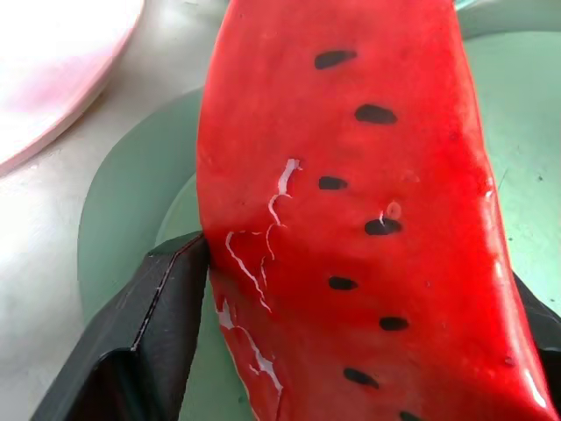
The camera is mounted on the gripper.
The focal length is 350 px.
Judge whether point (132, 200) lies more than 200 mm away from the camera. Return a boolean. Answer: False
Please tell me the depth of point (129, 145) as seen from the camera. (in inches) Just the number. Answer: 5.1
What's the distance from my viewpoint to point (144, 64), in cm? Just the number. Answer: 14.1
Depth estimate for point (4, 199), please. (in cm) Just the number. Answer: 11.7
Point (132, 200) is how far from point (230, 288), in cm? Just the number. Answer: 5.6
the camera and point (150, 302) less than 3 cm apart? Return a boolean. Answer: False
